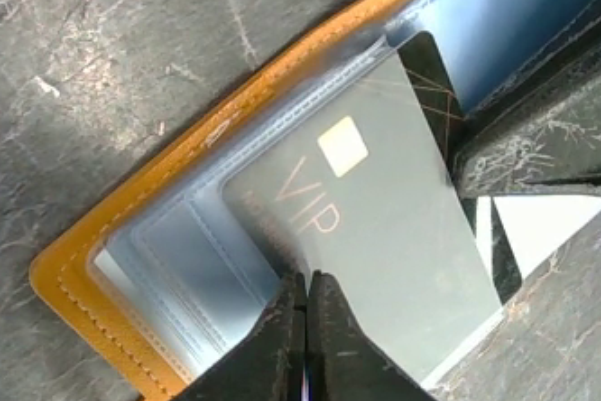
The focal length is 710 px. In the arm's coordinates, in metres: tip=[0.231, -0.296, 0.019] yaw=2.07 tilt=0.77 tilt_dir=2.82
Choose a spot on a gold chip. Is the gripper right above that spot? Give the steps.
Gold chip: at (343, 147)
Going straight down, the gripper lands at: (273, 273)
Error right in the picture ≈ 0.010 m
Error up in the picture ≈ 0.030 m
Picture right, in the arm's axes = (cos(yaw), sin(yaw)) = (cos(2.07), sin(2.07)) = (-0.479, 0.878)
Picture up, in the arm's axes = (-sin(yaw), cos(yaw)) = (-0.878, -0.479)
Move = error right * picture right + error up * picture up = 0.010 * (-0.479, 0.878) + 0.030 * (-0.878, -0.479) = (-0.031, -0.006) m
Goal = tip + move = (0.231, -0.296) + (-0.031, -0.006) = (0.200, -0.302) m
Distance to move = sqrt((-0.031)^2 + (-0.006)^2) = 0.032 m
Lined up (within 0.02 m)? 0.032 >= 0.02, so no
